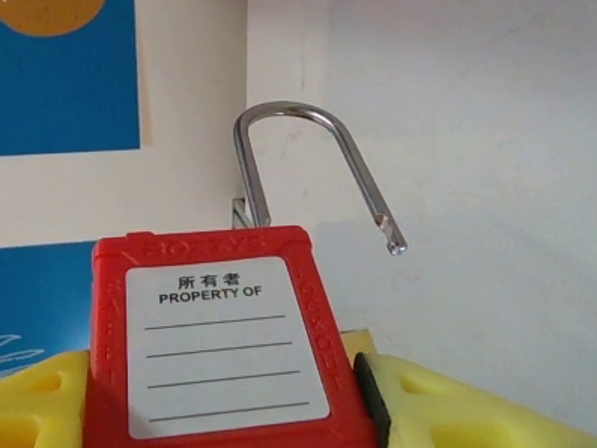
(1) Could you estimate how far the padlock seen at (227, 424) is from the fingertips of the gripper (inches)?
Solution: Approximately 0.7 inches.
